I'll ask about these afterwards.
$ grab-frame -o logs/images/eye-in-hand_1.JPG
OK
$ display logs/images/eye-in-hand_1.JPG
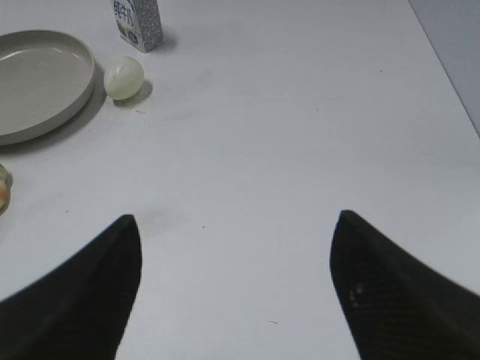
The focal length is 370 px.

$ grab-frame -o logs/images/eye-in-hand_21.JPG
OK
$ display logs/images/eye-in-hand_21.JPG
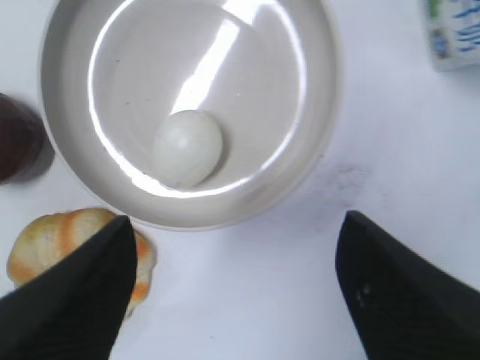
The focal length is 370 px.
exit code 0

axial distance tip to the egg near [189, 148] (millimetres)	140
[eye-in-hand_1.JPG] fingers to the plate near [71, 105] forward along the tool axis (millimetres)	340
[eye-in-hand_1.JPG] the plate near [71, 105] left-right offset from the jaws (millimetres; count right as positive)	-193
